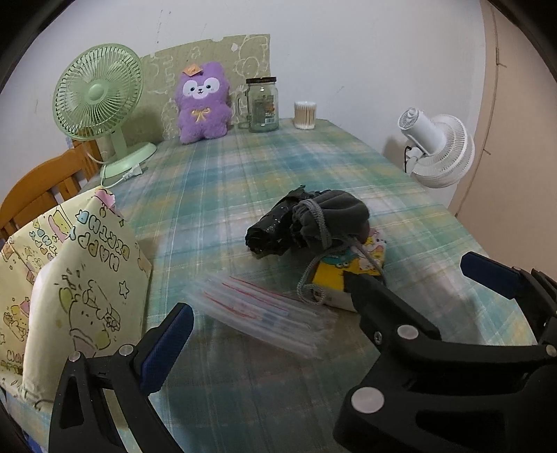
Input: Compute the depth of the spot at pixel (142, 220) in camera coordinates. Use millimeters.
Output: 240 mm
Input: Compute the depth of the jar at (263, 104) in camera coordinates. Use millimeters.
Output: 422 mm
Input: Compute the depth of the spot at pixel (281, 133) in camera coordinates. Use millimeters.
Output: 458 mm
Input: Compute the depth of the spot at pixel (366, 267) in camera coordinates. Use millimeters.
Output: 151 mm
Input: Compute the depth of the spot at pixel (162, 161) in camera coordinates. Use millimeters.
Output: 383 mm
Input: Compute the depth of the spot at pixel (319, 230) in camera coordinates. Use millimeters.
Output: 144 mm
